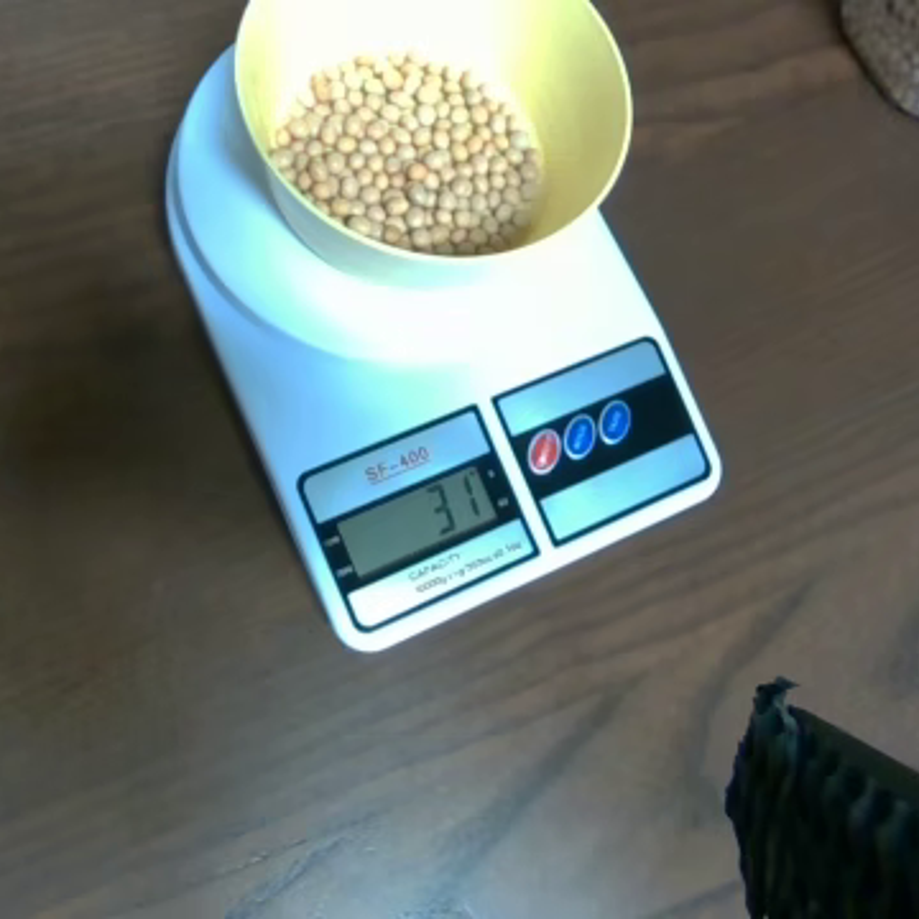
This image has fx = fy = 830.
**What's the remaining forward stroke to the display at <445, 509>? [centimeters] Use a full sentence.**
Counting only the direction the gripper points, the display at <445, 509> is ahead of the jaw tips by 17.0 cm.

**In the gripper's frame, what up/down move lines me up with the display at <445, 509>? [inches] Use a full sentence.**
In the end effector's frame, the vertical correction needed to align with the display at <445, 509> is 2.5 in down.

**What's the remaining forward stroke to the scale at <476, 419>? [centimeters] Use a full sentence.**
Counting only the direction the gripper points, the scale at <476, 419> is ahead of the jaw tips by 18.9 cm.

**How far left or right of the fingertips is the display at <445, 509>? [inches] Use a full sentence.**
The arm's lateral step to align the jaws with the display at <445, 509> is 1.2 in to the right.

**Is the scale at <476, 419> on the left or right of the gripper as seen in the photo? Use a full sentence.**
With the gripper as reference, the scale at <476, 419> sits to the right.

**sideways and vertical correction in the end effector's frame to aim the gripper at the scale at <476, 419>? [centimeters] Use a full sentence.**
The sideways and vertical offset from the gripper's axis to the scale at <476, 419> is 4.1 cm to the right and 4.0 cm down.

